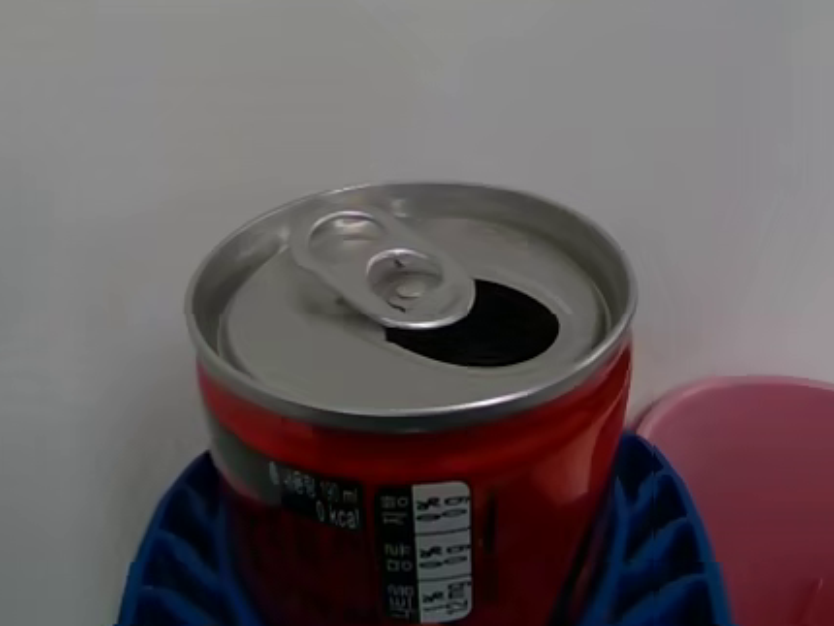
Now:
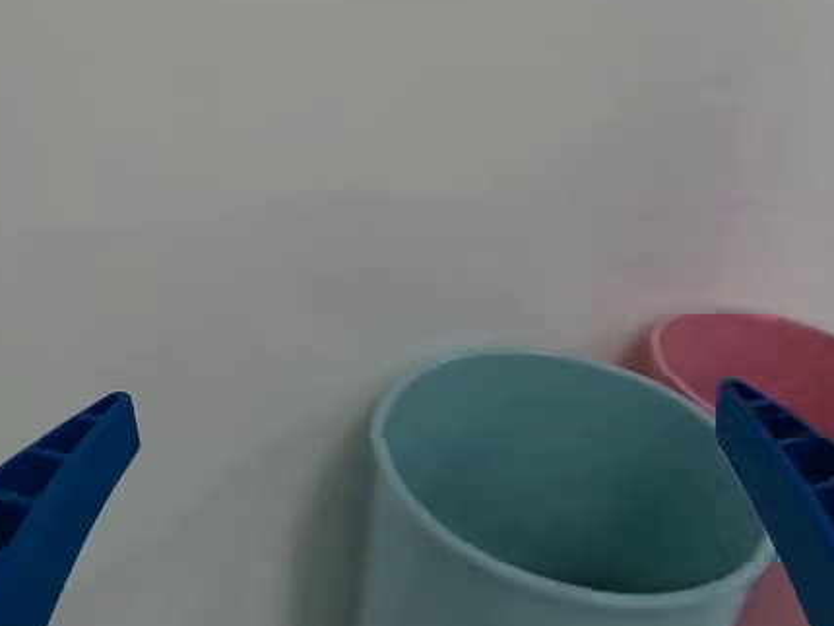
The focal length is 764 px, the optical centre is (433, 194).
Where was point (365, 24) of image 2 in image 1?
out of view
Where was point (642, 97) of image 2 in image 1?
[599, 110]
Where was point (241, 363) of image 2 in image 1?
out of view
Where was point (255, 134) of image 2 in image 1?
out of view
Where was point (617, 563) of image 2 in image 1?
out of view
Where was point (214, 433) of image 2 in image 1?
out of view
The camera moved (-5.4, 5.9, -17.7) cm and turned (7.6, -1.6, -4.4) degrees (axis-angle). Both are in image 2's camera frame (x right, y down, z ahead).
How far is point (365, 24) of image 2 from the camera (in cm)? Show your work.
In image 1: out of view, so can't triangulate
Depth ~ 30.5 cm
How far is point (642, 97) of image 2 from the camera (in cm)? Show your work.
In image 1: (599, 110)
Lens distortion: small
Corrected for the turn = (599, 110) rotated by (-7.6, 1.6, 4.4) degrees = (623, 225)
Parallax in y = 225 - 97 = 128 px
Pixels from centre = 225 - 194 = 31 px
Depth = (focal length * move down - pixels from centre * move ahead) / parallax = (764 * 5.9 - 31 * (-17.7)) / 128 = (4507.6 - (-548.7)) / 128 = 5056.3 / 128 = 39.5 cm
